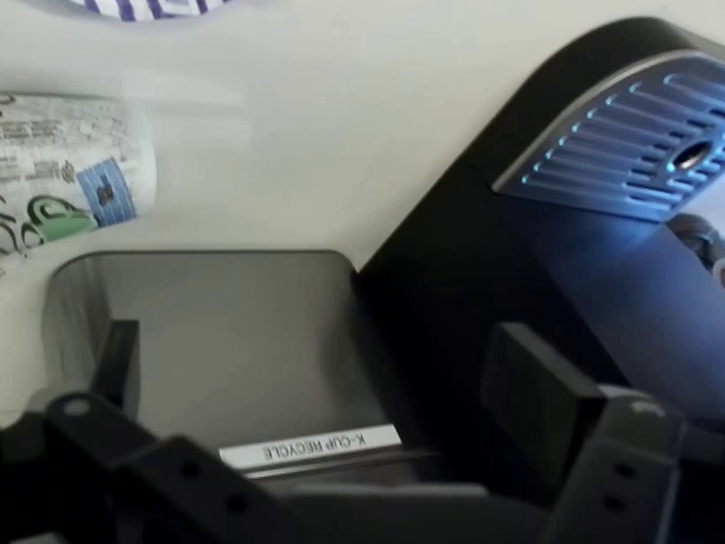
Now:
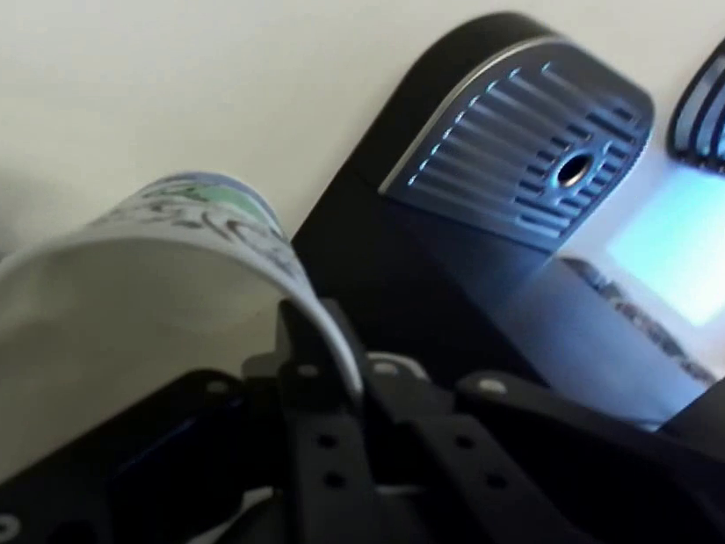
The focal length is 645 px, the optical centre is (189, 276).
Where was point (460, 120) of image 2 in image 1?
[576, 130]
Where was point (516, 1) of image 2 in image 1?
[648, 1]
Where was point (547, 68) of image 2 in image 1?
[670, 78]
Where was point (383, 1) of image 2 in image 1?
[509, 24]
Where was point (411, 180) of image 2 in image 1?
[524, 179]
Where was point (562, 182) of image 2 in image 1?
[678, 165]
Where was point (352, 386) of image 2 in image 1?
on the gripper
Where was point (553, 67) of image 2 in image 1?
[676, 77]
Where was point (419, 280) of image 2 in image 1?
[523, 277]
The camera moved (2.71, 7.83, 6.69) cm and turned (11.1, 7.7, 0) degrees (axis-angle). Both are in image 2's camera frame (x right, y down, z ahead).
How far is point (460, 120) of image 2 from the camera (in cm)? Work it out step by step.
In image 1: (576, 130)
Lens distortion: small
Without the rotation = (576, 130) rotated by (-11.1, -7.7, 0) degrees = (459, 263)
Disparity in y = 263 - 120 = 143 px
Pixels from centre = 263 - 276 = -13 px
Depth = (focal length * move down - pixels from centre * move ahead) / disparity = (645 * 7.83 - (-13) * 6.69) / 143 = (5050.35 - (-86.97)) / 143 = 5137.32 / 143 = 35.9 cm
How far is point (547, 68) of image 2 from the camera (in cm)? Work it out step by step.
In image 1: (670, 78)
Lens distortion: small
Without the rotation = (670, 78) rotated by (-11.1, -7.7, 0) degrees = (532, 219)
Disparity in y = 219 - 68 = 151 px
Pixels from centre = 219 - 276 = -57 px
Depth = (focal length * move down - pixels from centre * move ahead) / disparity = (645 * 7.83 - (-57) * 6.69) / 151 = (5050.35 - (-381.33)) / 151 = 5431.68 / 151 = 36.0 cm
